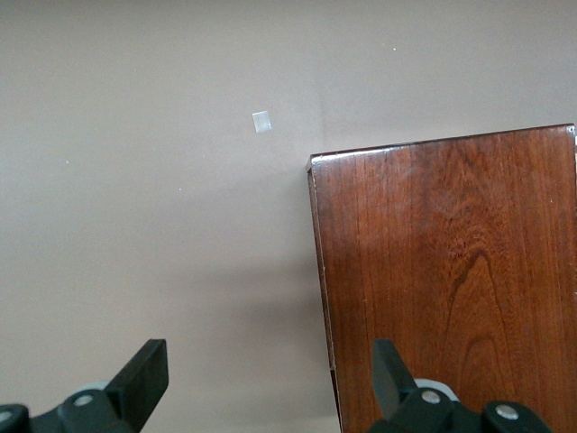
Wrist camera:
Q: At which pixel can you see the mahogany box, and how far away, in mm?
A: x=450, y=271, 346 mm
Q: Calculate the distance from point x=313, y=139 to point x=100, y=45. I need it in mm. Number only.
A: 354
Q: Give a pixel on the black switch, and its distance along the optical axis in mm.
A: black switch not visible
